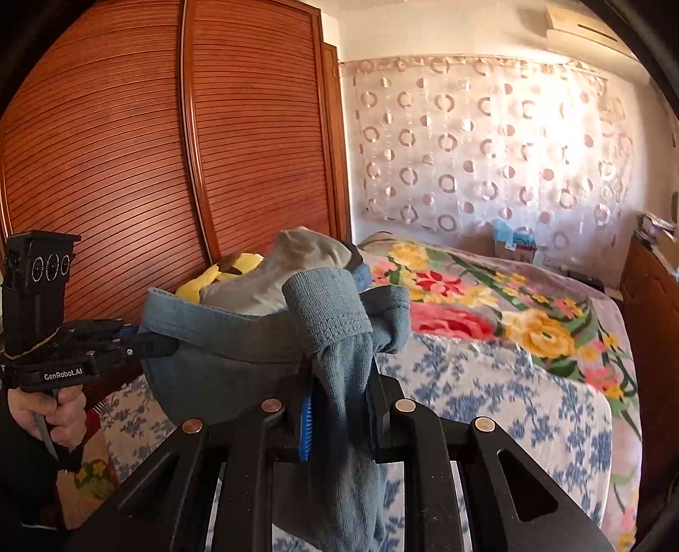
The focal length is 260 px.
Tell me the distance from the viewpoint to the spot at pixel <452, 319>. Use a full sentence.
The distance from the camera to the spot at pixel <452, 319> is 734 millimeters.
distance from camera to the spot at pixel <381, 114>? Use a full sentence.
The range from the camera to the spot at pixel <381, 114> is 1652 millimeters.
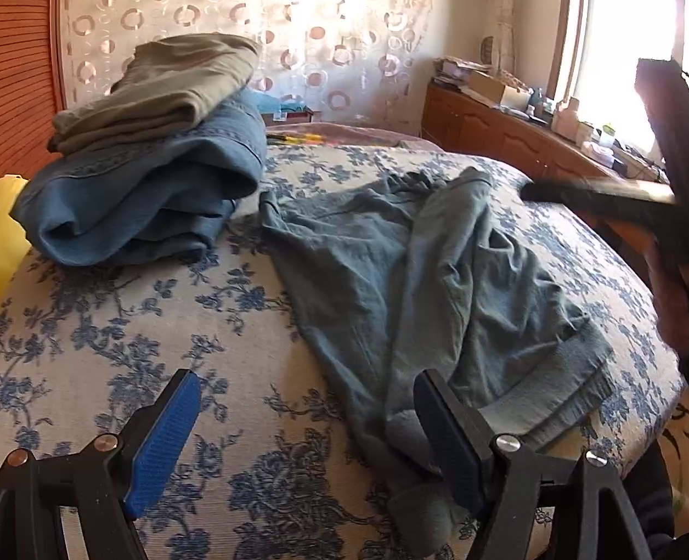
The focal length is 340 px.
Tell me the distance from the viewpoint to the spot at pixel <459, 119>. Use a full sentence.
The distance from the camera to the spot at pixel <459, 119> is 1753 millimeters.
distance from camera to the spot at pixel <490, 377>? Use a full sentence.
The range from the camera to the spot at pixel <490, 377> is 169 millimeters.
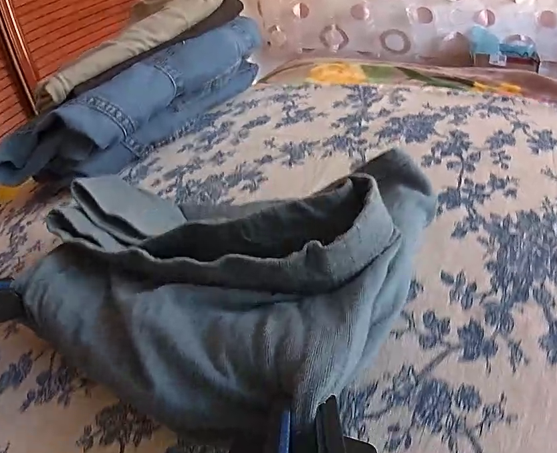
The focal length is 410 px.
Tell me the distance from the viewpoint to the spot at pixel <430, 225>. Use a full sentence.
The distance from the camera to the spot at pixel <430, 225> is 232 millimeters.
distance from camera to the spot at pixel <41, 153>? Use a full sentence.
The range from the camera to the spot at pixel <41, 153> is 359 millimeters.
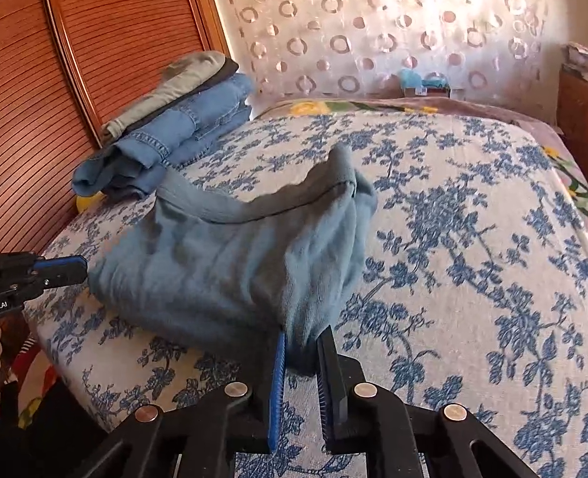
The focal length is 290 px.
Tell me the distance from the viewpoint to the spot at pixel <267, 425>. Use a full sentence.
The distance from the camera to the spot at pixel <267, 425> is 66 millimeters.
distance from camera to the spot at pixel <507, 236>? Use a full sentence.
The range from the camera to the spot at pixel <507, 236> is 186 millimeters.
